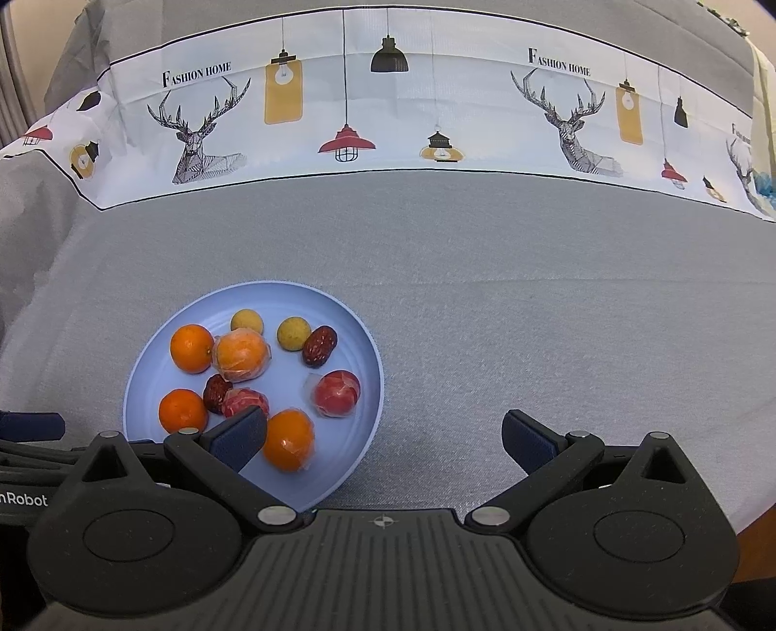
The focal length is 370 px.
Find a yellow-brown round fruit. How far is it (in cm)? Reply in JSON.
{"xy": [295, 331], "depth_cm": 25.6}
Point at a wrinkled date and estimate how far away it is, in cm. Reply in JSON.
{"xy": [321, 340], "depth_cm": 25.2}
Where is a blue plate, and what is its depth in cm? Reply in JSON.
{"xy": [343, 441], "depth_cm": 21.6}
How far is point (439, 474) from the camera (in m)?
0.211
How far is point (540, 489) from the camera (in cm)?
6.4
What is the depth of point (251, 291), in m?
0.283
